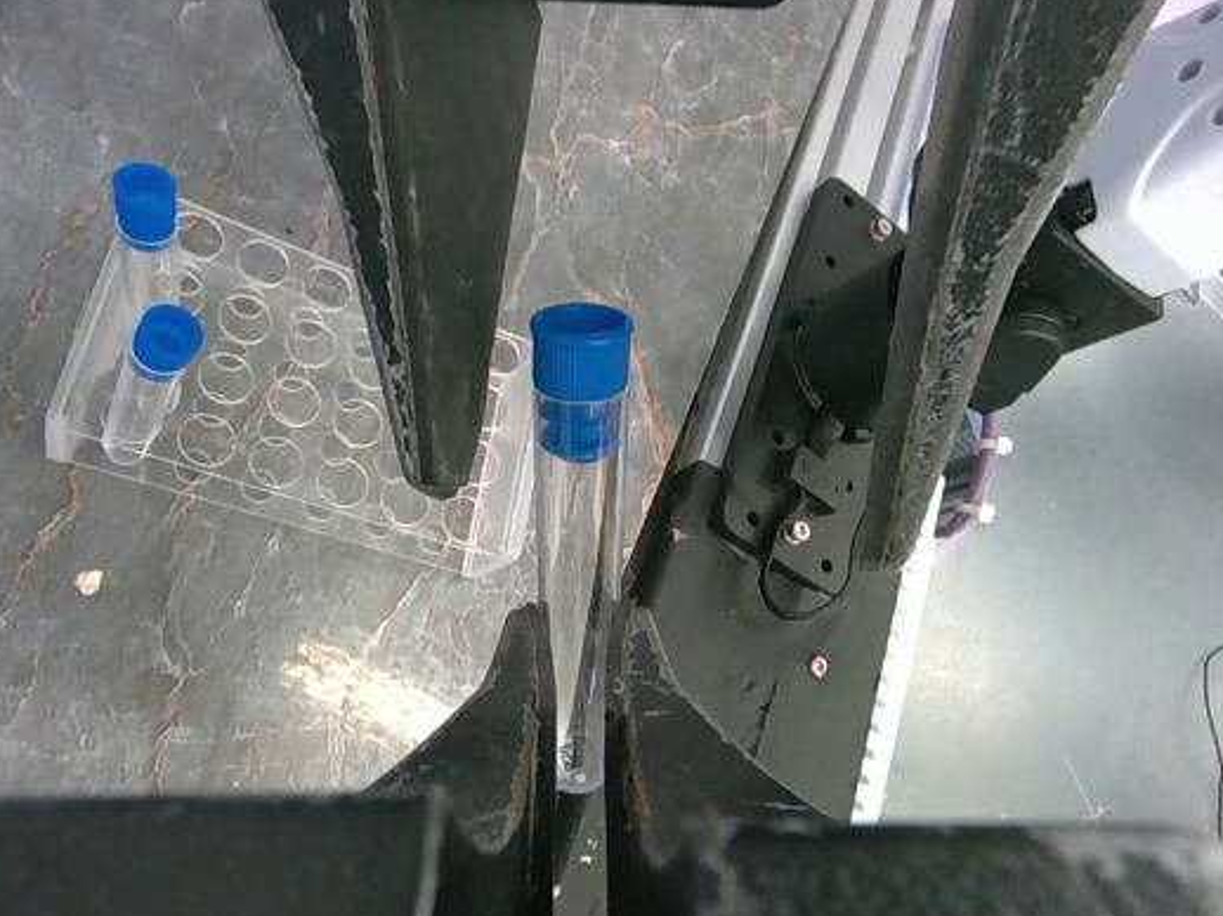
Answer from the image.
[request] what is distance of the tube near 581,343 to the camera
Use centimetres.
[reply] The tube near 581,343 sits about 11.2 cm away.
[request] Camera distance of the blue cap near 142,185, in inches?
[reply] The camera is 7.7 in from the blue cap near 142,185.
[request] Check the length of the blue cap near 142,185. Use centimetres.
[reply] Estimated 1.8 cm.
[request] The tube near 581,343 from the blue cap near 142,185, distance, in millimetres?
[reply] About 137 mm apart.
